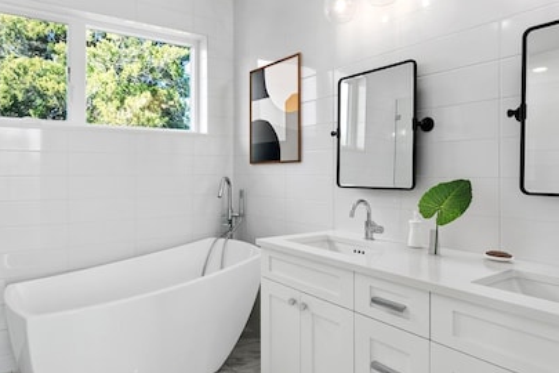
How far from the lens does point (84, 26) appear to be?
2675mm

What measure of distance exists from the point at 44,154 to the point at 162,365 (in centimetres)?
150

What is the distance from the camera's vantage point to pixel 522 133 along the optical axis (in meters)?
1.57

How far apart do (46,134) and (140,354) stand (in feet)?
4.92

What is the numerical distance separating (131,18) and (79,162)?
1.12m

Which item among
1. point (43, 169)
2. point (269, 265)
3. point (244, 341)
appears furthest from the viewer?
point (244, 341)

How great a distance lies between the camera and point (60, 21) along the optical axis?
2579 millimetres

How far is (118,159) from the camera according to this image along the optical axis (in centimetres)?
276

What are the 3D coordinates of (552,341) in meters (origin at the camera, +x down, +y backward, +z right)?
(0.37, -1.05, 0.65)

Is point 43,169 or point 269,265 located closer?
point 269,265

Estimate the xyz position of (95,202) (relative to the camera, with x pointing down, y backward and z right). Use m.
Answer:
(0.11, -2.67, -1.28)

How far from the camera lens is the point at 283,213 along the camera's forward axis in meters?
2.79

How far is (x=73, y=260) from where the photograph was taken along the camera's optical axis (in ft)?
8.47

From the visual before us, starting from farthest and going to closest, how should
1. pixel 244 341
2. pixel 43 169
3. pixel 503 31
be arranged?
pixel 244 341
pixel 43 169
pixel 503 31

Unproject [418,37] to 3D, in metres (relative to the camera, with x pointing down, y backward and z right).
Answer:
(-0.70, -1.94, 0.64)

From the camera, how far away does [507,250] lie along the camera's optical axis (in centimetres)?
167

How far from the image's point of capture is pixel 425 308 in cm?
131

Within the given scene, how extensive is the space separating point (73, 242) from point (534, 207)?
2535 mm

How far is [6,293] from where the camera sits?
2.03 m

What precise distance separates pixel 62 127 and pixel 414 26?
2.18 m

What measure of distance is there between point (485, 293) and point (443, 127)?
0.90m

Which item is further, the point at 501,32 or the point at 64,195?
the point at 64,195

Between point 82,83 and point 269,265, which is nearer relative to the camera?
point 269,265
